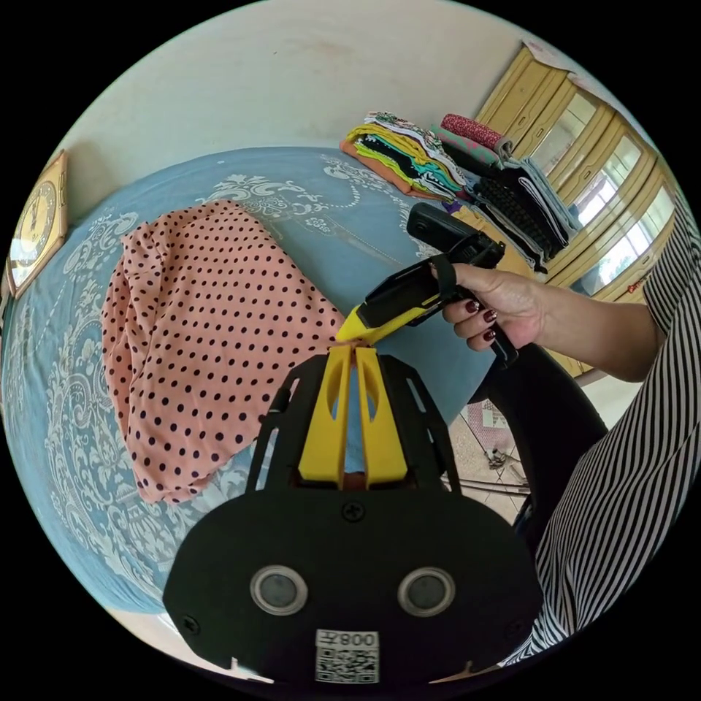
**Quick one: the spot at pixel (330, 275) nearer the lens than the spot at pixel (475, 196)? (yes/no)**
yes

**is the spot at pixel (437, 508) behind the spot at pixel (192, 401) depth-wise
(yes/no)**
no

**How distant is the spot at pixel (448, 414) from the spot at pixel (210, 268)? Roughly is fine.**
about 45 cm

**Estimate the distance that separates the spot at pixel (492, 420) and the spot at pixel (330, 275). Roughly is fine.**
about 143 cm

